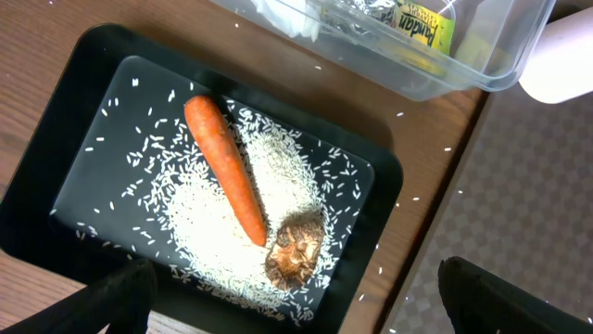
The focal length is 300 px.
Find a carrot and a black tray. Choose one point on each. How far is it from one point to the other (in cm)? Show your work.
Carrot: at (205, 119), depth: about 23.8 cm
Black tray: at (35, 241), depth: about 23.8 cm
Difference across the image: about 16.8 cm
Depth difference = 23.8 - 23.8 = 0.0 cm
Total distance = sqrt(difference across the image^2 + depth difference^2) = sqrt(16.8^2 + 0.0^2) = 16.8 cm
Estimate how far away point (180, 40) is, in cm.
26.6
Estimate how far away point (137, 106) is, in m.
0.26
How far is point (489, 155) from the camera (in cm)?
28.9
